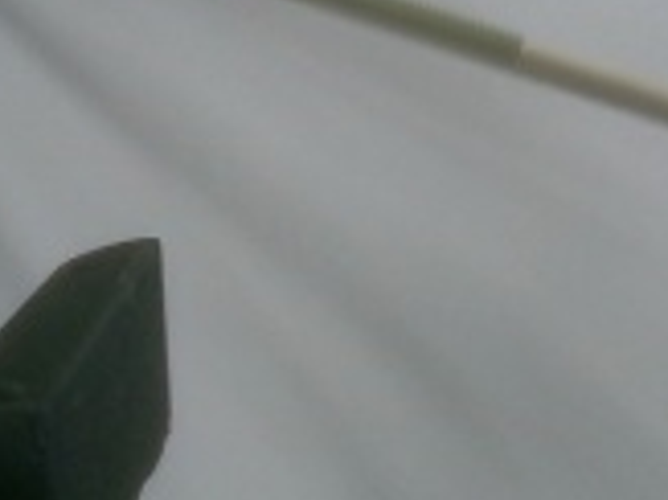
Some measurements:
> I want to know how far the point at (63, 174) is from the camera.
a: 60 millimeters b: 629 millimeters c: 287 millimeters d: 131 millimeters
c
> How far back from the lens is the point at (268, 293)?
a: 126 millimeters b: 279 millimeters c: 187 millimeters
b
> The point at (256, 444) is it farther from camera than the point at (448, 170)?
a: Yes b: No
b
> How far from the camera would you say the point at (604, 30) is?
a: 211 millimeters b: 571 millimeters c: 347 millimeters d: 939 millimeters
c
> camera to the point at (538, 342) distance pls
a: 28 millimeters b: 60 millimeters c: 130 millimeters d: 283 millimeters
d
